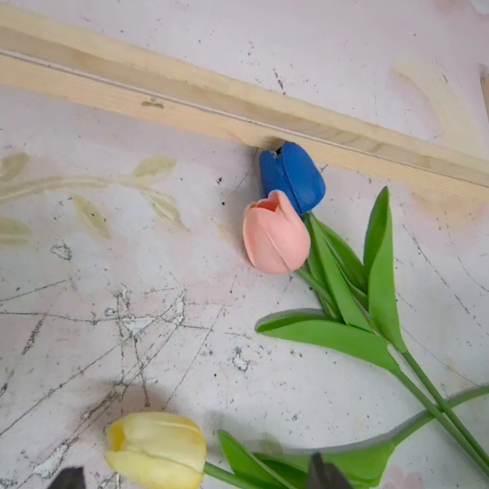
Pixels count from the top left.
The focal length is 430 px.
the yellow tulip located at <157, 445> size along longest axis	4.4 cm.
the yellow tulip located at <157, 445> depth (from camera)	17.9 cm.
